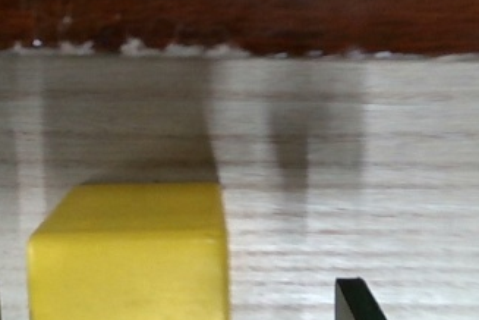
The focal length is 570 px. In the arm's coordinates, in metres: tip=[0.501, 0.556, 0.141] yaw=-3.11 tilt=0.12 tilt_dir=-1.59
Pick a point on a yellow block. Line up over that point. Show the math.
Yellow block: pixel (129, 257)
Where the gripper would land: (168, 289)
Error right in the picture ≈ -0.008 m
Error up in the picture ≈ 0.017 m
Picture right, in the arm's axes = (cos(yaw), sin(yaw)) = (cos(-3.11), sin(-3.11)) = (-1.000, -0.032)
Picture up, in the arm's axes = (-sin(yaw), cos(yaw)) = (0.032, -1.000)
Move = error right × picture right + error up × picture up = -0.008 × (-1.000, -0.032) + 0.017 × (0.032, -1.000) = (0.009, -0.017) m
Goal = tip + move = (0.501, 0.556) + (0.009, -0.017) = (0.510, 0.539) m
Distance to move = √(0.009² + (-0.017)²) = 0.019 m
Lined up to begin with (within 0.02 m)? 0.019 < 0.02, so yes
